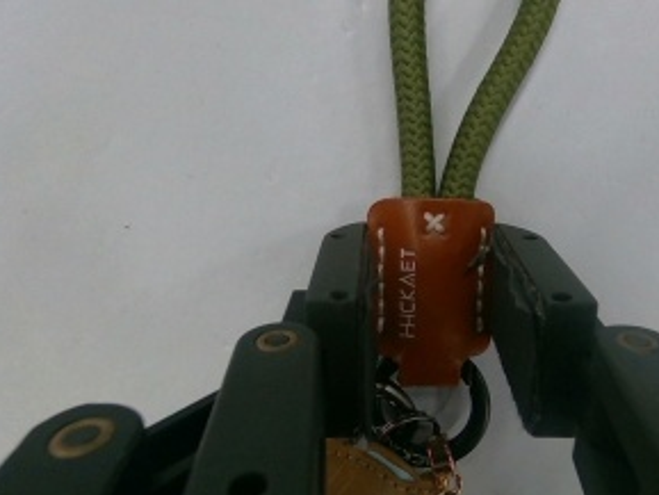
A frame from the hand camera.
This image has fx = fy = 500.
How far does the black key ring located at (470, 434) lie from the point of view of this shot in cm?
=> 11.0
